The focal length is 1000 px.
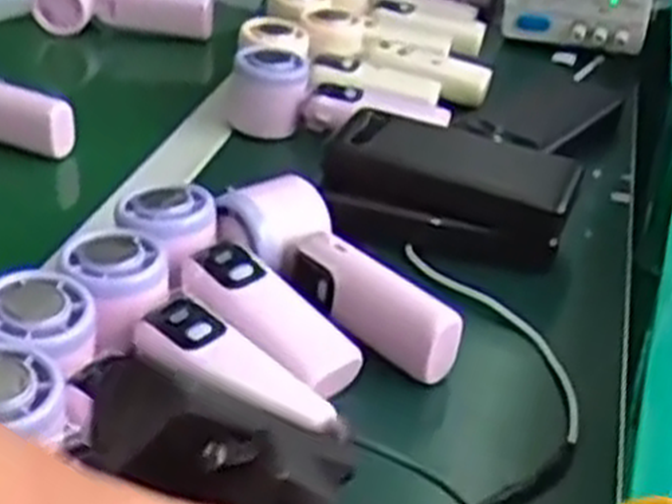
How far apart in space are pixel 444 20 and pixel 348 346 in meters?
0.490

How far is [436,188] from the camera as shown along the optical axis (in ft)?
1.974

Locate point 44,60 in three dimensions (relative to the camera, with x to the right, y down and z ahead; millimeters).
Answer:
(-291, -191, 990)

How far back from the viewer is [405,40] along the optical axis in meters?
0.871

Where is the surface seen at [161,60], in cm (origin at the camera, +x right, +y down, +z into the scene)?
(-17.4, -19.0, 99.1)

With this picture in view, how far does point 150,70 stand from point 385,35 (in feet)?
0.840

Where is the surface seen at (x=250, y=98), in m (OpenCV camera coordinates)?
(-0.065, -0.117, 0.760)

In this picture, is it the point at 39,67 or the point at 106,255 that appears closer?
the point at 106,255

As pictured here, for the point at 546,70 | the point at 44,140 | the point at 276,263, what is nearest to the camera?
the point at 276,263

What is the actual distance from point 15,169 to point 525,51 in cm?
48.2

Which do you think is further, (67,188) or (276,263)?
(67,188)

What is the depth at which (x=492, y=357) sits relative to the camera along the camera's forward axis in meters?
0.547

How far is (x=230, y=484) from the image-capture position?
0.720 ft

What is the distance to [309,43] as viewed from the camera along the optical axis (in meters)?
0.807

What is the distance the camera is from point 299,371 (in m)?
0.485

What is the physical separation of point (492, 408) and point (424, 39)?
43.9cm

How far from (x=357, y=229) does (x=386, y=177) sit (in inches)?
1.83

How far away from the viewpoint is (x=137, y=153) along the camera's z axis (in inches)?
39.93

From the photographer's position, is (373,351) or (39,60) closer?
(373,351)

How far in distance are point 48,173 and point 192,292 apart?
0.273 metres

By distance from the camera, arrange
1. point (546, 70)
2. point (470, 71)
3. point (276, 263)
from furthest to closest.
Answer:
point (546, 70)
point (470, 71)
point (276, 263)

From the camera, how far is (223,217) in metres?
0.569

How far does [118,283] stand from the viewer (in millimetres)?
494
